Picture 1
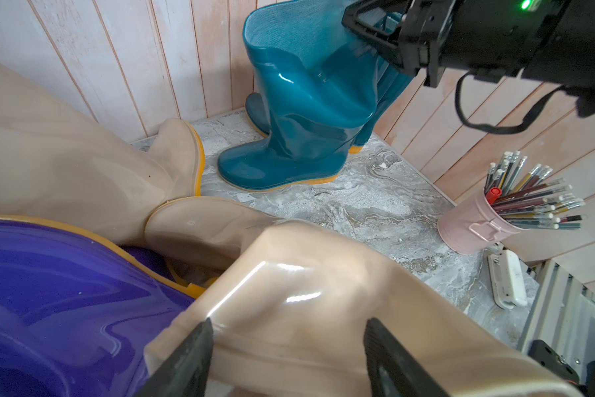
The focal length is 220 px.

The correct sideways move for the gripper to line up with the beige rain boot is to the left.
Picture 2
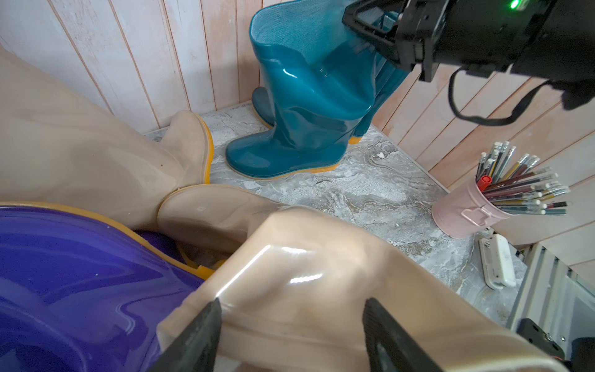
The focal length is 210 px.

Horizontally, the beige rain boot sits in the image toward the left.
